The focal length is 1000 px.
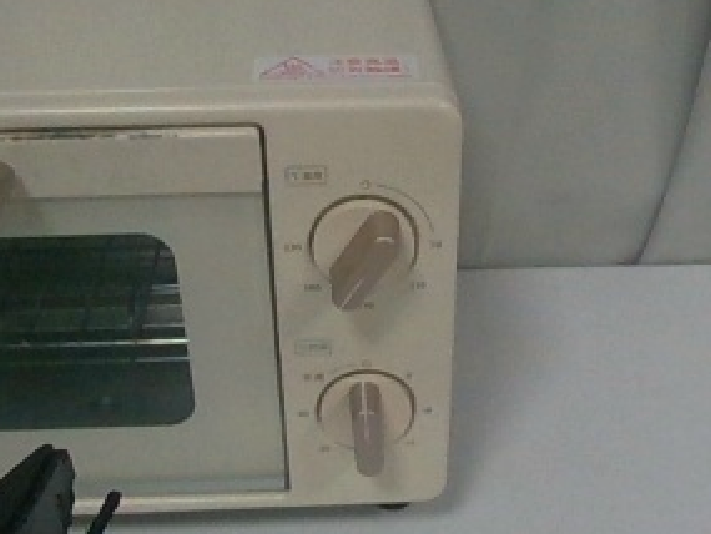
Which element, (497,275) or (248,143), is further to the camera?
(497,275)

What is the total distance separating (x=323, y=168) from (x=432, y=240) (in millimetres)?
47

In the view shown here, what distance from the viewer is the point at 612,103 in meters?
0.536

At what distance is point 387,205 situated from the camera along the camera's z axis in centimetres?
32.8

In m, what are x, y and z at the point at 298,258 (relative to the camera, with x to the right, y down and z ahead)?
(-0.020, -0.003, 0.338)

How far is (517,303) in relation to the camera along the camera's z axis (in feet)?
1.893

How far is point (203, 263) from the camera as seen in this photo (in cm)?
33.8

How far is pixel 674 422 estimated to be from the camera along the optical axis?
49.4 cm

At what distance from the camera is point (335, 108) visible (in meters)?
0.310

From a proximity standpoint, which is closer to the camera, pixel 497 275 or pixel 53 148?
pixel 53 148

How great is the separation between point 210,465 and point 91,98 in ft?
0.511

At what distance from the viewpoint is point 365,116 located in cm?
31.1

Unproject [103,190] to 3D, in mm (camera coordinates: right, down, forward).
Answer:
(-81, -25, 317)

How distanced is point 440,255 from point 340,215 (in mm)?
38

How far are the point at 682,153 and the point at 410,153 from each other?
0.919 ft

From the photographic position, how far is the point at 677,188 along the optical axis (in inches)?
22.06

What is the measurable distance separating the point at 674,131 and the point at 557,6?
0.106 m

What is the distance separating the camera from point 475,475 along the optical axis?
46.3 cm

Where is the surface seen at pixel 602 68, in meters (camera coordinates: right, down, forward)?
(0.131, -0.105, 0.523)

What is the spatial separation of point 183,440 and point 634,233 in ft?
1.065
